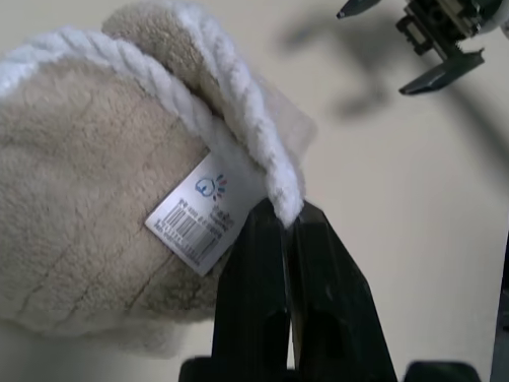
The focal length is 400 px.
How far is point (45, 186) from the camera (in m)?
0.125
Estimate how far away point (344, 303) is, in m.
0.077
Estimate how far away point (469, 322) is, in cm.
30.5
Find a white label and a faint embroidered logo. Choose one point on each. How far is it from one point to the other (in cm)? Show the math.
White label: pixel (199, 219), depth ≈ 12.7 cm
Faint embroidered logo: pixel (210, 188), depth ≈ 12.8 cm
Difference in the image plane ≈ 1.0 cm
Depth difference = 12.8 − 12.7 = 0.1 cm
Distance = √(difference in the image plane² + depth difference²) = √(1.0² + 0.1²) = 1.0 cm
